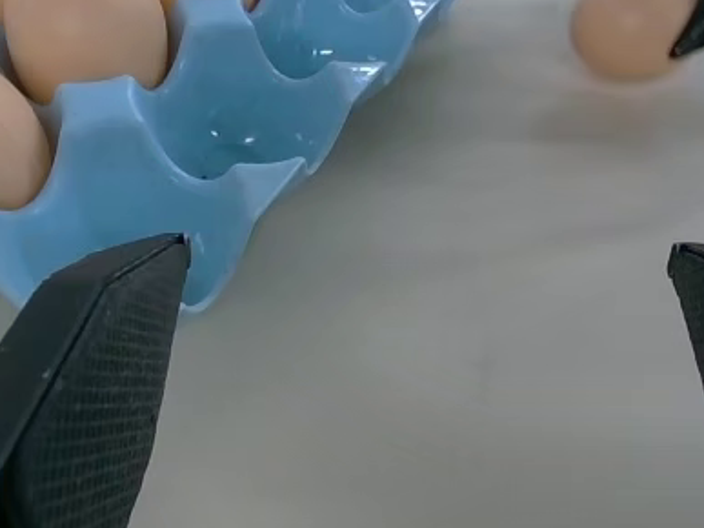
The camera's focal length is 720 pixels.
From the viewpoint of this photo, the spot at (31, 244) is 146 millimeters away.
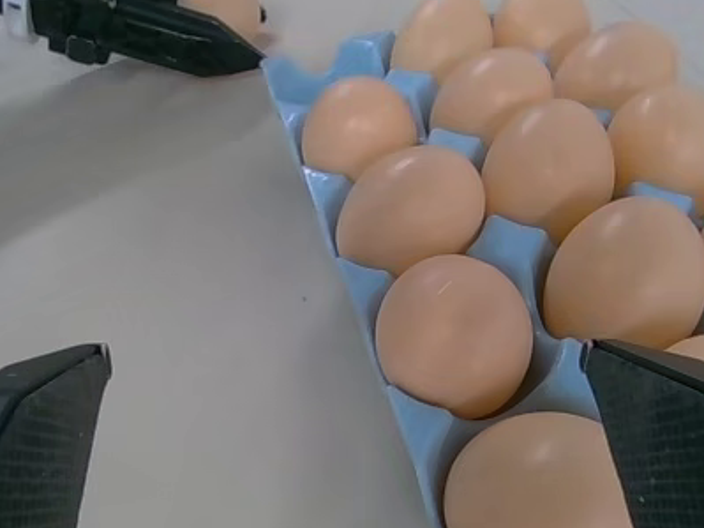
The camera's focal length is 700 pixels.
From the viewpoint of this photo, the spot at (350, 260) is 216 millimeters away.
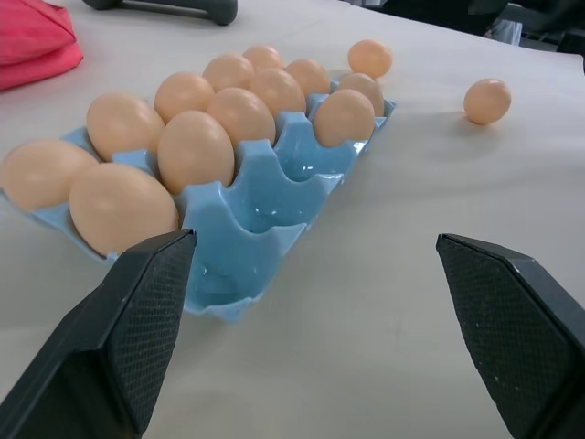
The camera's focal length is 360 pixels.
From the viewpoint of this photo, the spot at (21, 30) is 303 millimeters away.
